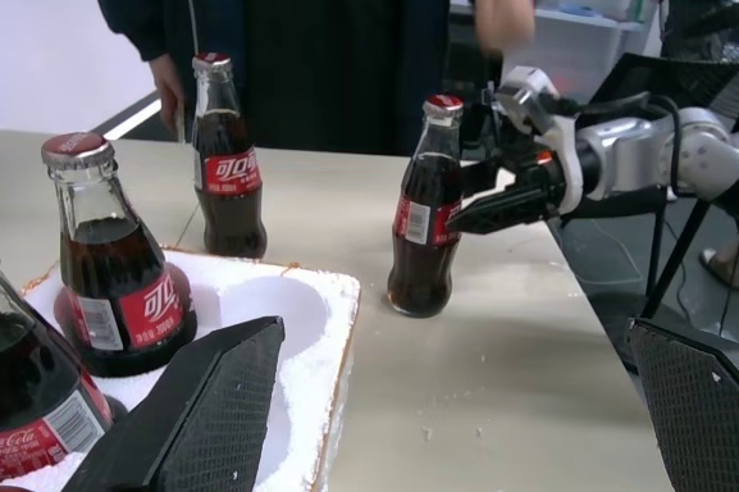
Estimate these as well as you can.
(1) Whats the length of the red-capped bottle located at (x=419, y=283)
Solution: about 17.9 centimetres
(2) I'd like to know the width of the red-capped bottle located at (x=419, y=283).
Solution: about 4.6 centimetres
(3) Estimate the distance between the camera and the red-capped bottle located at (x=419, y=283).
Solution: about 41.9 centimetres
